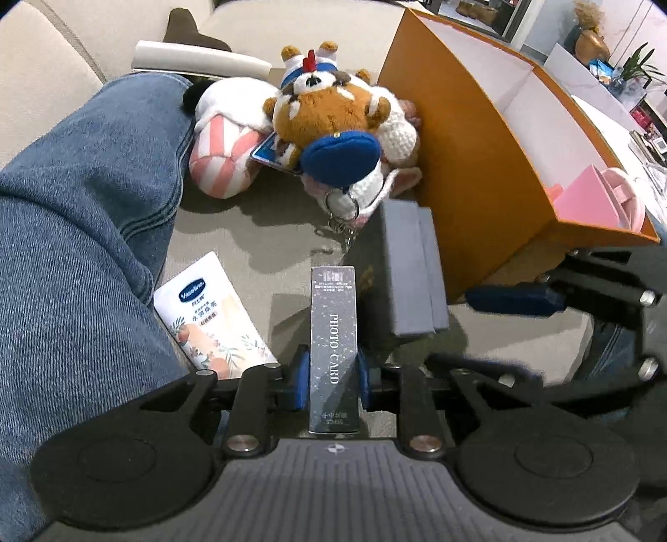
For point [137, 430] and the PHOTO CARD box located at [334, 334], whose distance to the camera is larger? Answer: The farther one is the PHOTO CARD box located at [334, 334].
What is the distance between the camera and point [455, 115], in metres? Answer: 0.185 m from the camera.
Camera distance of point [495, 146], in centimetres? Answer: Estimated at 15.3 cm.
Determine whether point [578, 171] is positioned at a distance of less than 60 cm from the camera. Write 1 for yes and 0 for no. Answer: 1
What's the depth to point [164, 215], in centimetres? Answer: About 17.8 cm.
